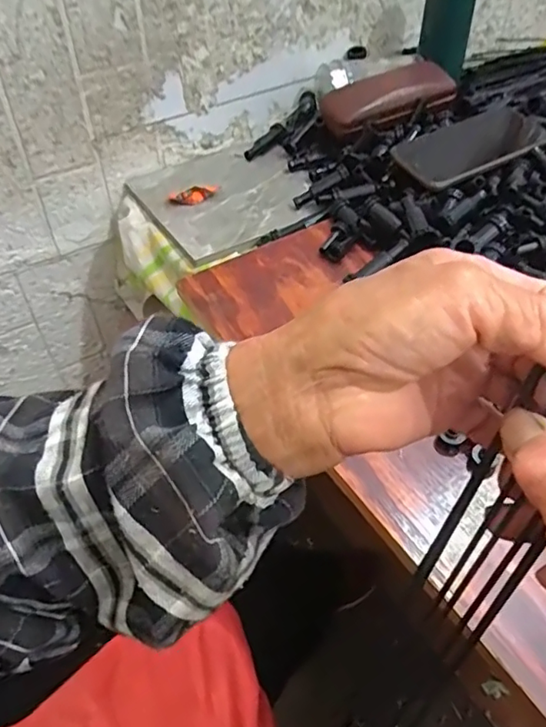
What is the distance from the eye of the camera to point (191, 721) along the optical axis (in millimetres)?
441

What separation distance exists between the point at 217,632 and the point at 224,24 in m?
0.652

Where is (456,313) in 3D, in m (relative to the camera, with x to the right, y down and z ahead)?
(0.059, -0.016, 0.182)

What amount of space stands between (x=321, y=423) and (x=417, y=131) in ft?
1.763

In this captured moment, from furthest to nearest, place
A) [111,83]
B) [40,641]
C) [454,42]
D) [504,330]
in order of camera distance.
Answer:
[454,42], [111,83], [40,641], [504,330]

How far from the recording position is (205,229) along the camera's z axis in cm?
62.6

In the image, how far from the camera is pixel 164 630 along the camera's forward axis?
222 mm

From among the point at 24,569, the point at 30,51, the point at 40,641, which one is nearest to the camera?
the point at 24,569

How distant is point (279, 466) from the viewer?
0.217 metres

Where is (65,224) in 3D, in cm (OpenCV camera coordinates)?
(-25.7, -17.2, 70.5)

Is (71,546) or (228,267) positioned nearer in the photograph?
(71,546)

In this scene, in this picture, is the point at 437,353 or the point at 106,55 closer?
the point at 437,353

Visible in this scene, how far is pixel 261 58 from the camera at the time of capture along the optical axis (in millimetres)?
704

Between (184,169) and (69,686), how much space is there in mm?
584

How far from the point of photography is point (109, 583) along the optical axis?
25.4 centimetres

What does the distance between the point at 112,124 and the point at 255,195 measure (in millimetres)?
183

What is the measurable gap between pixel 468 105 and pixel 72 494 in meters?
0.653

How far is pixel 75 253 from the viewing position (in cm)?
73.7

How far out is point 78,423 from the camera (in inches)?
9.06

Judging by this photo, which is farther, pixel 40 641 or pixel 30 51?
pixel 30 51

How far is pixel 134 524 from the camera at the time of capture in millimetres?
207

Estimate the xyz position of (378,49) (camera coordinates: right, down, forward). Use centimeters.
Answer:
(14.7, -43.7, 79.1)

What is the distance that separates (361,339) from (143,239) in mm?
520
